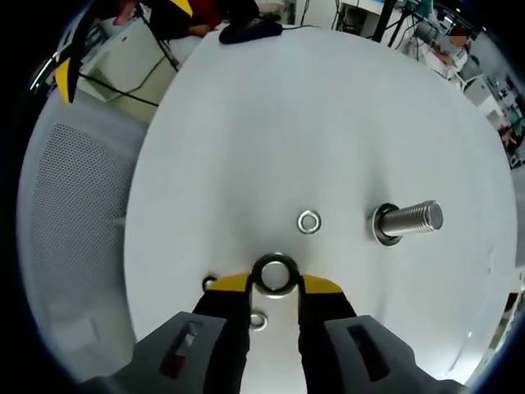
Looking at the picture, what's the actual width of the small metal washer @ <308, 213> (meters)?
0.018 metres

